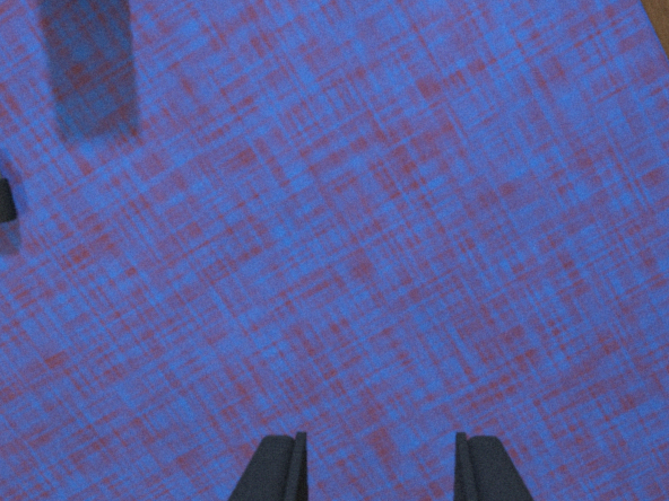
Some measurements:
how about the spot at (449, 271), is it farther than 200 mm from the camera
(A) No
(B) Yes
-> (B)
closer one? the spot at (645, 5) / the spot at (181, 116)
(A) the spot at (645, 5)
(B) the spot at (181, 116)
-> (B)
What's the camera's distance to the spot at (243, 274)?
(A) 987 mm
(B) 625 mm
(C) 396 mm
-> (C)
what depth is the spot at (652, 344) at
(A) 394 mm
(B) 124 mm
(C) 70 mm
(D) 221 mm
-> (A)
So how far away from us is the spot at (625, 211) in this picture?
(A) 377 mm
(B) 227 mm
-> (A)
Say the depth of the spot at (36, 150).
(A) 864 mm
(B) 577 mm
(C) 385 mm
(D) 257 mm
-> (C)
